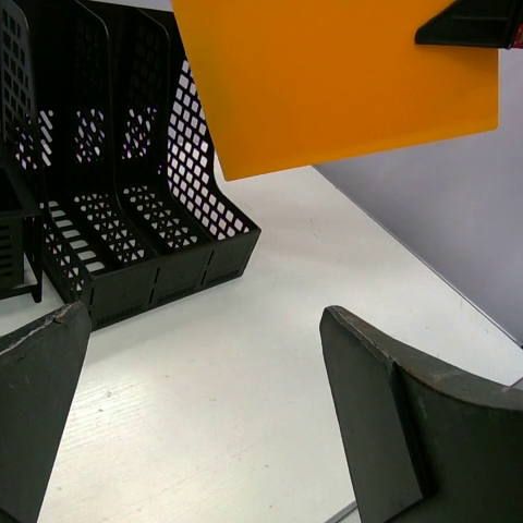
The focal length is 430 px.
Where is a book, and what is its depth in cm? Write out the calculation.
Position in the image: (336, 76)
Opposite edges: (197, 89), (498, 89)
Size in the image = 498 - 197 = 301 px
Actual size ~ 32.1 cm
Depth = focal length * actual size / size in the image = 430 * 32.1 / 301 = 45.9 cm
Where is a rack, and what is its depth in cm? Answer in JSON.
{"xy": [129, 207], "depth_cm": 67.2}
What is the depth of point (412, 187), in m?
0.879
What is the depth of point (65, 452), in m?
0.386
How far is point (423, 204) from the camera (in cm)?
86.6
